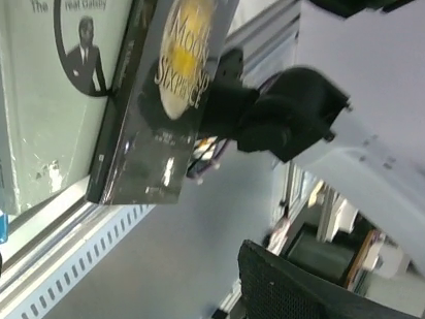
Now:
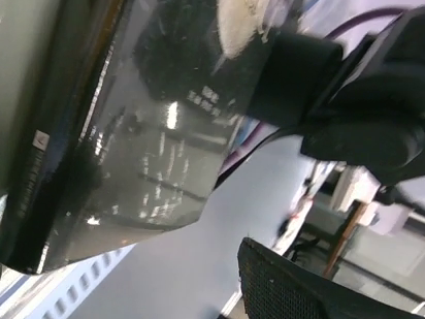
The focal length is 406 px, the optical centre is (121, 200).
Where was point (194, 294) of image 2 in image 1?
[192, 277]
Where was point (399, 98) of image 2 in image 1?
[278, 113]
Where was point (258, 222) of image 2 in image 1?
[240, 228]
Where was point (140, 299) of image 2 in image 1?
[152, 262]
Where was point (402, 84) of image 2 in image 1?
[277, 105]
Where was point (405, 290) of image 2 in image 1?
out of view
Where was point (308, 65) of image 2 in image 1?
[237, 101]
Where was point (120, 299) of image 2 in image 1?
[138, 256]
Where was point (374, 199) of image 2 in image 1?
[355, 227]
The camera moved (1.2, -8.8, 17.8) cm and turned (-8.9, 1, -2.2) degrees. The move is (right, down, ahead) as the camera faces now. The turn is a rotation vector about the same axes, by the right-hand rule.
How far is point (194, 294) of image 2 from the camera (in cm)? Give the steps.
In image 1: (192, 277)
Lens distortion: small
Corrected for the turn = (192, 277) rotated by (8.9, -1, 2.2) degrees = (182, 215)
Shift in y = 215 − 294 = -79 px
Pixels from centre = 215 − 200 = 15 px
Depth = (focal length × move down − pixels from centre × move ahead) / shift = (406 × (-8.8) − 15 × 17.8) / (-79) = (-3572.8 − 267) / (-79) = -3839.8 / (-79) = 48.6 cm
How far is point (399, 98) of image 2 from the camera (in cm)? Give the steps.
In image 1: (278, 113)
Lens distortion: too large to triangulate
Depth ≈ 19.8 cm
